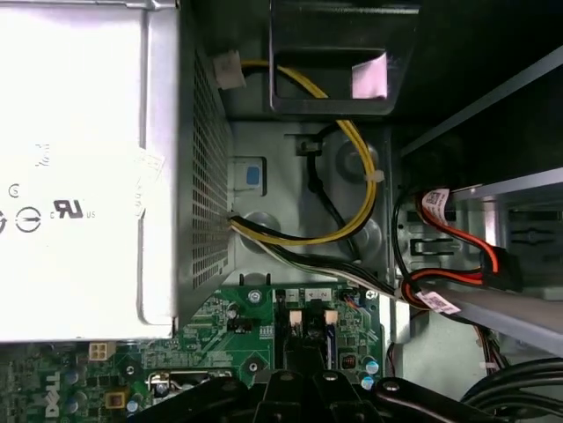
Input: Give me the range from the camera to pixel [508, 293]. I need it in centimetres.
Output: 15.0 cm
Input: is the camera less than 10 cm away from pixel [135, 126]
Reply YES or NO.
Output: YES
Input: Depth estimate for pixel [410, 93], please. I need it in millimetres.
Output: 180 mm
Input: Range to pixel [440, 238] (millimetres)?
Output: 231 mm
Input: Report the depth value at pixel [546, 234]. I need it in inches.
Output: 9.2 in
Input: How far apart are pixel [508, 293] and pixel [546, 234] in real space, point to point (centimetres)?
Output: 11.9 cm
